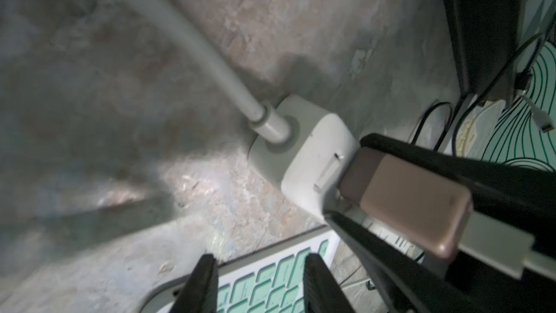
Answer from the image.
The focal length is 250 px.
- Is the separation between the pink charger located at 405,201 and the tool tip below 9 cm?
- yep
